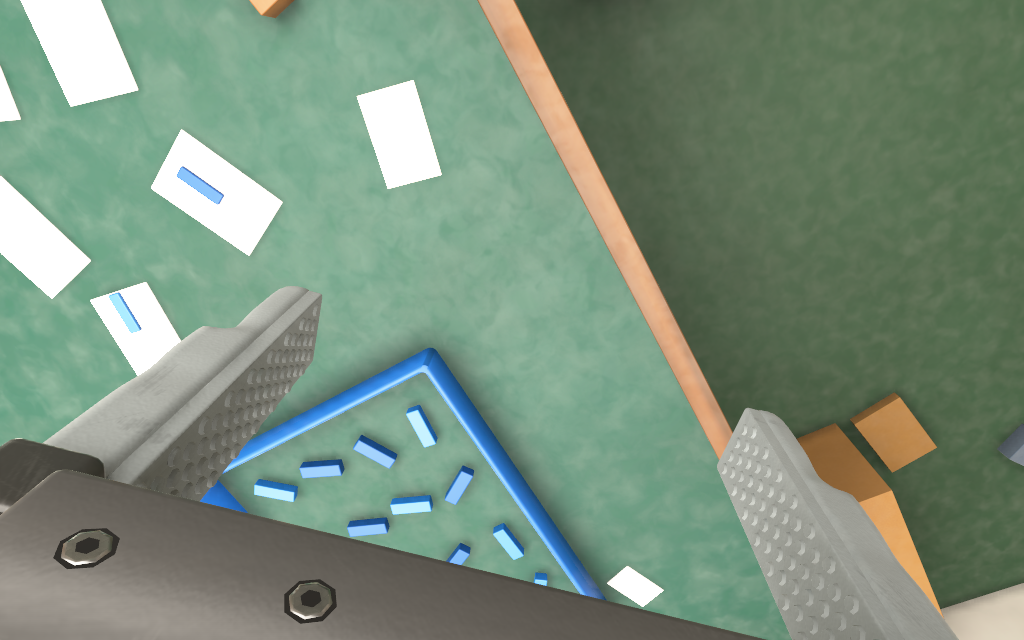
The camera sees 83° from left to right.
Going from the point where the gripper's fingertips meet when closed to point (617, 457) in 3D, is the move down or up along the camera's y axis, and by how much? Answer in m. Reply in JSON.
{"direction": "down", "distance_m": 0.185}

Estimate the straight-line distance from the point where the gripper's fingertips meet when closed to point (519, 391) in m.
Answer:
0.672

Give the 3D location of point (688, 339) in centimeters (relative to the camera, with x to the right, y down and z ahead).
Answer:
(49.0, 5.4, 161.8)

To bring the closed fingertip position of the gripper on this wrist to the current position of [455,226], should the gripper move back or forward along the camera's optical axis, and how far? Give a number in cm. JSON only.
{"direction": "forward", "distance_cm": 57.8}

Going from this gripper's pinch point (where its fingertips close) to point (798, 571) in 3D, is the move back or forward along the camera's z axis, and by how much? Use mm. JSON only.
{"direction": "back", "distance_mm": 40}

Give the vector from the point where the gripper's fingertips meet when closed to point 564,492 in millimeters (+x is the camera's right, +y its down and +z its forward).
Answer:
(75, 245, 732)

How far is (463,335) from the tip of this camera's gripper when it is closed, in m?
0.640

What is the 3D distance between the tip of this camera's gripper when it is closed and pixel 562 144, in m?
0.579

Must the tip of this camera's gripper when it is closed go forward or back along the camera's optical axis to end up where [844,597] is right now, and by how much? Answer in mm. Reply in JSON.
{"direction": "back", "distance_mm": 52}

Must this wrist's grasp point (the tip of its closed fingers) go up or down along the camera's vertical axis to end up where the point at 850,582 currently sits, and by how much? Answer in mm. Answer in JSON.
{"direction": "down", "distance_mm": 28}

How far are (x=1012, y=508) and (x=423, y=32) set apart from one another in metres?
2.189

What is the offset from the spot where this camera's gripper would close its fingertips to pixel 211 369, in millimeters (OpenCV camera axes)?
(-58, -8, -49)

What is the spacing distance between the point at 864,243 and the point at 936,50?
0.452 metres

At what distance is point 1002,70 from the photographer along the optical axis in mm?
1324

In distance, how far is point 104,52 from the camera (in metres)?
0.666

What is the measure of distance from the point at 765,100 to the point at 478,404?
1055 millimetres

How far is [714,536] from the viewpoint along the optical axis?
904 mm

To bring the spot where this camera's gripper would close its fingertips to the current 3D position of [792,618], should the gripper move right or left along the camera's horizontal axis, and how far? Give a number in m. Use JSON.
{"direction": "right", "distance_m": 0.049}

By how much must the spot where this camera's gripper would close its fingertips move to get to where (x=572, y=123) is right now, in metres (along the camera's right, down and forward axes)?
(0.066, -0.244, 0.522)

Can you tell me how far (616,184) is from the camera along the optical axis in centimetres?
146.2
